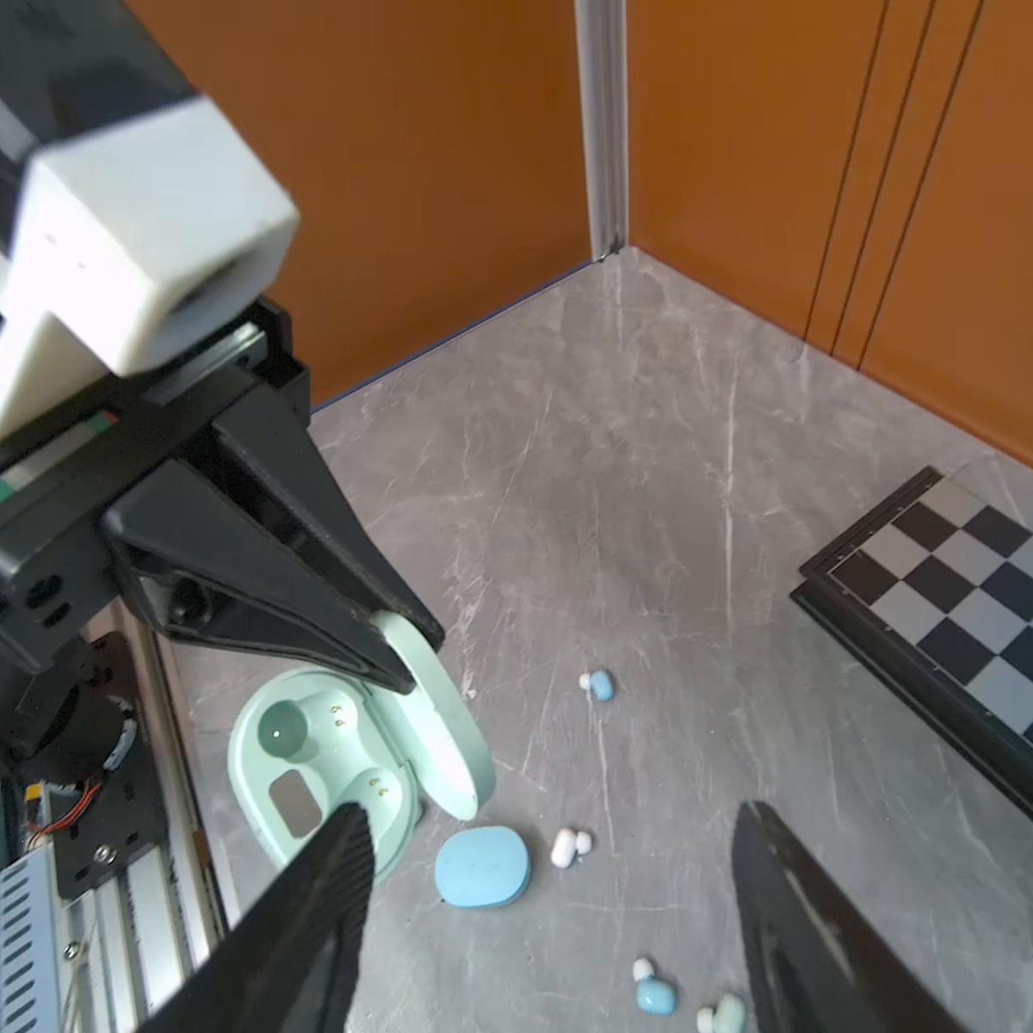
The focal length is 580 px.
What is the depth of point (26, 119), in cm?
7.2
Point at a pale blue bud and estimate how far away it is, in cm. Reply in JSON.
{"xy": [600, 686], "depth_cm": 43.6}
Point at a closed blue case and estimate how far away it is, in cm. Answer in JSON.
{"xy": [481, 864], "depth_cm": 36.2}
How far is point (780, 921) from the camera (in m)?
0.076
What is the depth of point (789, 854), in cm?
7.8
